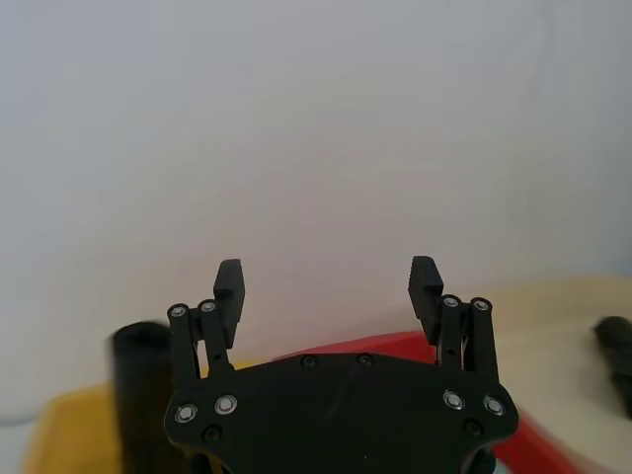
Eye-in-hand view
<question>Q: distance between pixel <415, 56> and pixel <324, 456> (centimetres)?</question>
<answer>About 40.4 centimetres</answer>
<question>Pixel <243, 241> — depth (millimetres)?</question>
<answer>About 408 millimetres</answer>
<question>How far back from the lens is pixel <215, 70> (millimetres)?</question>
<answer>About 351 millimetres</answer>
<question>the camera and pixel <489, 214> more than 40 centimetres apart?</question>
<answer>Yes</answer>
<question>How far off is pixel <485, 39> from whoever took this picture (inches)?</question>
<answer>About 16.5 inches</answer>
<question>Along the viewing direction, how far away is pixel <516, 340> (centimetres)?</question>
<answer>About 56.2 centimetres</answer>
